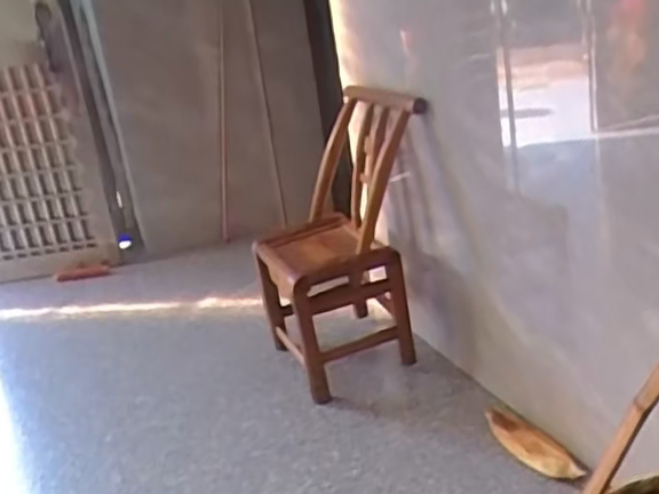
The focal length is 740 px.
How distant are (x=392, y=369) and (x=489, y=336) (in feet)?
0.773

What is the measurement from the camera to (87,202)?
234.0 centimetres

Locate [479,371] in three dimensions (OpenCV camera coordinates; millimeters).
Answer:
(312, 257, 1527)

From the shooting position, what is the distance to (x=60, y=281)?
2.410 metres

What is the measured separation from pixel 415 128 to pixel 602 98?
1136 millimetres

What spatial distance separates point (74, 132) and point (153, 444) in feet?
3.467

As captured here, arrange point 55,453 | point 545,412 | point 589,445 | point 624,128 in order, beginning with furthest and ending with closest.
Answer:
point 624,128, point 55,453, point 545,412, point 589,445

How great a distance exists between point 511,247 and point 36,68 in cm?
143.6

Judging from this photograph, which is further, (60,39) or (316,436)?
(60,39)

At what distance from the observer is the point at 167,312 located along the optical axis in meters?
2.149

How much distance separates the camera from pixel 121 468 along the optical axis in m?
1.467

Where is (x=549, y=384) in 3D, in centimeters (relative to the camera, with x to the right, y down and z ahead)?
(38.3, 24.0, 128.0)

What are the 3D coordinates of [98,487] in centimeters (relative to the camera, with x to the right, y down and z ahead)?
(-43.7, 45.7, 141.8)

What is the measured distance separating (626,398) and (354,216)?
2.693ft

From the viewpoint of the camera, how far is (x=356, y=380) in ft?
5.242

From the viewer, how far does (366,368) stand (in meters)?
1.618

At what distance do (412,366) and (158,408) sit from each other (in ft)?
1.868

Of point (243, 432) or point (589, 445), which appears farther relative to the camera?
point (243, 432)

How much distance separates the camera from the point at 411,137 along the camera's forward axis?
1523mm

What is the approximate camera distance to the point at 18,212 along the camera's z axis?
2336 millimetres

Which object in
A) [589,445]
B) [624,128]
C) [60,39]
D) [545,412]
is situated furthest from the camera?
[624,128]

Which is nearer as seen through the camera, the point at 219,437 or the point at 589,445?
the point at 589,445

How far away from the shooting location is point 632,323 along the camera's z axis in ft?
3.485
